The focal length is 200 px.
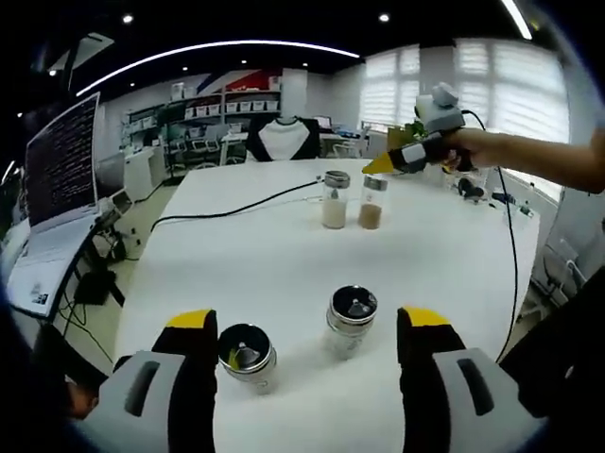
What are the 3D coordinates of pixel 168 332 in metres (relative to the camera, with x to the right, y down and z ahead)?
(-0.069, 0.053, 0.069)

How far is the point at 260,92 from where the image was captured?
3.904m

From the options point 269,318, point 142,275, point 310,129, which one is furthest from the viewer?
point 310,129

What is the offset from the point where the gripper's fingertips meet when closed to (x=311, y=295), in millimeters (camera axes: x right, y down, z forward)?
(6, 55, 159)

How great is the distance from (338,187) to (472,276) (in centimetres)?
35.7

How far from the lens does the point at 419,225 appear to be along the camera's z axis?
0.499 m

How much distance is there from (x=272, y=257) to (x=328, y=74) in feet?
18.850

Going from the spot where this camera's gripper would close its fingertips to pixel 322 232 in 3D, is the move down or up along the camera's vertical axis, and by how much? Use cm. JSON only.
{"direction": "up", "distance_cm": 3.4}

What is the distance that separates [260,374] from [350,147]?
111.42 inches

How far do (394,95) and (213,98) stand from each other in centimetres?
397.2

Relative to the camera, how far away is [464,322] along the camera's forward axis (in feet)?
0.716

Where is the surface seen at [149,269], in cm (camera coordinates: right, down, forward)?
(-30.7, 8.6, 28.6)

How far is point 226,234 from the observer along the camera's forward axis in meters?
0.414

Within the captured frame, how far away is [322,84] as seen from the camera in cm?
435.6

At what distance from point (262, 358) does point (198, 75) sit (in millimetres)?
5592

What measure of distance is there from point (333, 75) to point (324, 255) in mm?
5614

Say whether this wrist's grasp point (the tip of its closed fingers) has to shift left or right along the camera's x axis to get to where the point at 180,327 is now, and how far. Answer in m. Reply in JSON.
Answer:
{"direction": "left", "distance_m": 0.063}

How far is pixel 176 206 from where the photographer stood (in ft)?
1.725

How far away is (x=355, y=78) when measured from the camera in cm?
348.0

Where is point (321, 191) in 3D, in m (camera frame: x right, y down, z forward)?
(0.043, -0.116, 0.673)

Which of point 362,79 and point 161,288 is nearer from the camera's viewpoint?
point 161,288

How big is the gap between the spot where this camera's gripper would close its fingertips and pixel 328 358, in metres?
0.131

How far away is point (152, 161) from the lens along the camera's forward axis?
8.522 feet

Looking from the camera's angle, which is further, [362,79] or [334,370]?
[362,79]

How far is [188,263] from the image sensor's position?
318mm

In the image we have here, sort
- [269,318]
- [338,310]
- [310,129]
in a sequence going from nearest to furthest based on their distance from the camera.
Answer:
[338,310] < [269,318] < [310,129]

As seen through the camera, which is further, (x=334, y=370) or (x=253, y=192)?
(x=253, y=192)
